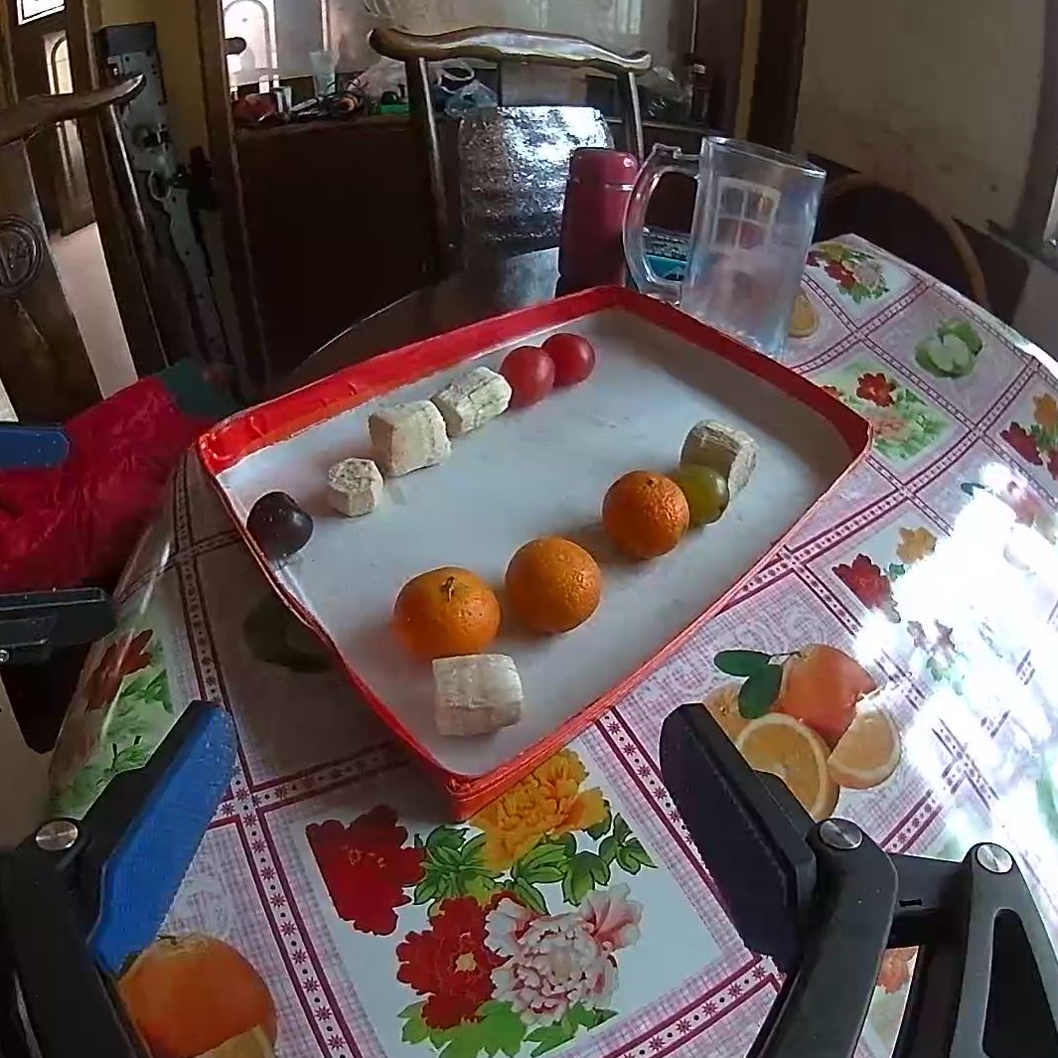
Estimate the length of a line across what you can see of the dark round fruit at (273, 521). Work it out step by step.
True span ≈ 2.7 cm
Opposite edges: (255, 503), (301, 549)
Apparent span = sqrt((301 - 255)^2 + (549 - 503)^2) = 65 px
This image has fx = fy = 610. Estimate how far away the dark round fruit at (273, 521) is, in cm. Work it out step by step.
Depth = focal length * true span / apparent span = 610 * 2.7 / 65 = 25.3 cm
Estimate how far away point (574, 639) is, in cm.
22.1
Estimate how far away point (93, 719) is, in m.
0.202
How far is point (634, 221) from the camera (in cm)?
34.4
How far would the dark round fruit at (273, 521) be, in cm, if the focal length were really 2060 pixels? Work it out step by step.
Depth = focal length * true span / apparent span = 2060 * 2.7 / 65 = 85.6 cm
